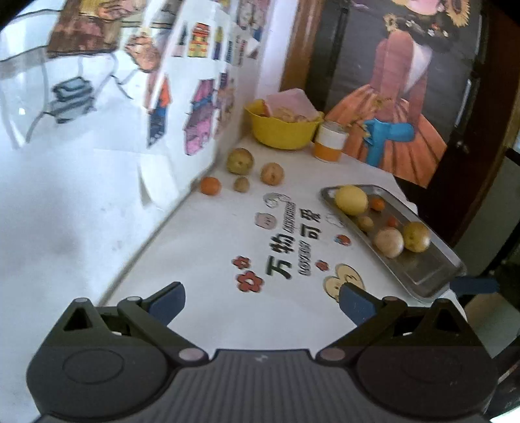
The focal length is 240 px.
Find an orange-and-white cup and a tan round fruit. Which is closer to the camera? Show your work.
Orange-and-white cup: pixel (330, 141), depth ~ 59.1 cm
Tan round fruit: pixel (272, 173), depth ~ 44.5 cm
Compare the depths: 44.5 < 59.1
Answer: tan round fruit
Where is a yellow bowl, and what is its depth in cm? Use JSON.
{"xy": [282, 133], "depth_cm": 56.5}
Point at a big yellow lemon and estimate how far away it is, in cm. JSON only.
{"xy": [351, 200], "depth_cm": 40.2}
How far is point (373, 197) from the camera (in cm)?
50.6
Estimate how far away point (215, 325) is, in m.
0.217
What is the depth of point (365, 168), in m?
0.671
